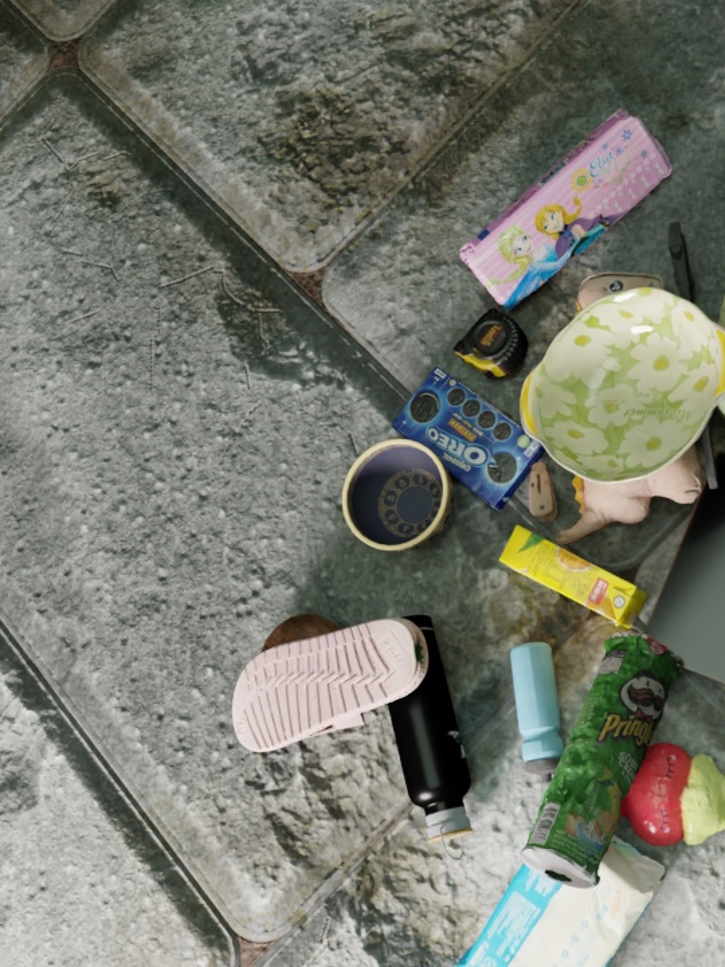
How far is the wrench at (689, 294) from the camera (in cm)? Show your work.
Edges: (675, 221), (714, 488)
Actual size parallel to the image plane ≈ 26.3 cm
Size in pixels = √((714 − 675)² + (488 − 221)²) = 270 px
Focal length ≈ 1230 px
Distance from the camera = focal length × actual size / size in pixels = 1230 × 26.3 / 270 = 119.8 cm
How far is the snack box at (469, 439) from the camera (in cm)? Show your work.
Edges: (414, 393), (525, 481)
Actual size parallel to the image plane ≈ 14.5 cm
Size in pixels = √((525 − 414)² + (481 − 393)²) = 142 px
Distance from the camera = focal length × actual size / size in pixels = 1230 × 14.5 / 142 = 125.6 cm
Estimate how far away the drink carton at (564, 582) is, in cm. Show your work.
Edges: (507, 541), (640, 612)
Actual size parallel to the image plane ≈ 14.5 cm
Size in pixels = √((640 − 507)² + (612 − 541)²) = 151 px
Distance from the camera = focal length × actual size / size in pixels = 1230 × 14.5 / 151 = 118.1 cm
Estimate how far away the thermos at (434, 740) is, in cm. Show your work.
Edges: (405, 616), (457, 834)
Actual size parallel to the image plane ≈ 21.5 cm
Size in pixels = √((457 − 405)² + (834 − 616)²) = 224 px
Distance from the camera = focal length × actual size / size in pixels = 1230 × 21.5 / 224 = 118.1 cm
